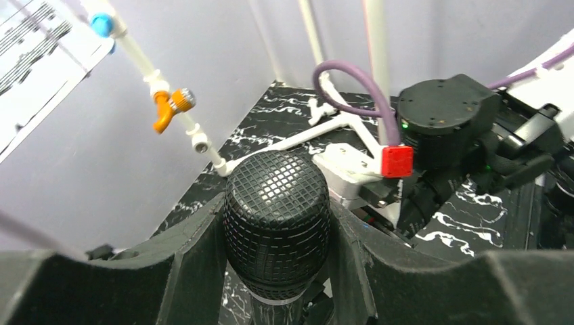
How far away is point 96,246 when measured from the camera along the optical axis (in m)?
0.635

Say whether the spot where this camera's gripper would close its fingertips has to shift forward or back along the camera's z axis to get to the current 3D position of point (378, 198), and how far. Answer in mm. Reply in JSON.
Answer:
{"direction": "forward", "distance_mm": 38}

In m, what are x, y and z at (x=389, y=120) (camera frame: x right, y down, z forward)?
(0.068, -0.029, 0.185)

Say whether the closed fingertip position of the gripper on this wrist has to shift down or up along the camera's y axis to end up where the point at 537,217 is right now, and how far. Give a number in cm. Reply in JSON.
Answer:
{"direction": "down", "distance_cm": 7.2}

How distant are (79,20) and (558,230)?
2.420 ft

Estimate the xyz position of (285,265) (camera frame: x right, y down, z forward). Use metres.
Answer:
(0.001, 0.036, 0.104)

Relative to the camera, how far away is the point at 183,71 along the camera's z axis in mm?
727

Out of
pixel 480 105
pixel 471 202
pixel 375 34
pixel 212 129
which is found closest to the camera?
pixel 480 105

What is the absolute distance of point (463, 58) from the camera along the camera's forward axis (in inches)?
26.02

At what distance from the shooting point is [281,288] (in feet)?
0.368

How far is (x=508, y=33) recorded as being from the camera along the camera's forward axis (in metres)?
0.580

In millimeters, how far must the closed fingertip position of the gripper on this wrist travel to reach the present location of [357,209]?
98

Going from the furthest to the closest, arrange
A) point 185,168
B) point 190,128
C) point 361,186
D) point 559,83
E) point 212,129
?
point 212,129, point 185,168, point 190,128, point 559,83, point 361,186

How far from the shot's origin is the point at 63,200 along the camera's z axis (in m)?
0.566

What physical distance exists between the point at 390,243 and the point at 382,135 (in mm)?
513

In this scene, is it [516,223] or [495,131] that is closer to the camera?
[495,131]

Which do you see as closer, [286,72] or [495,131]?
[495,131]

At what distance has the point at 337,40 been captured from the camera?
790 millimetres

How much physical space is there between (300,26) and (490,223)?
65.9 centimetres

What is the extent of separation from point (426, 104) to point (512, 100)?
111mm

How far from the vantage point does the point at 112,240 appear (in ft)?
2.166

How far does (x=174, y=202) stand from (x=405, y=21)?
28.51 inches

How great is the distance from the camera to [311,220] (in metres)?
0.103

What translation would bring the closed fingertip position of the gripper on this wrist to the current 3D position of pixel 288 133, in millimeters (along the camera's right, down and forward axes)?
(22, -107, 681)

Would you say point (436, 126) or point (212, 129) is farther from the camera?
point (212, 129)

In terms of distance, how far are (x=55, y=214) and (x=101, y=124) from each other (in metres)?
0.196

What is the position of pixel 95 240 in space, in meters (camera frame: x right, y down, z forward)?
(-0.406, 0.163, 0.632)
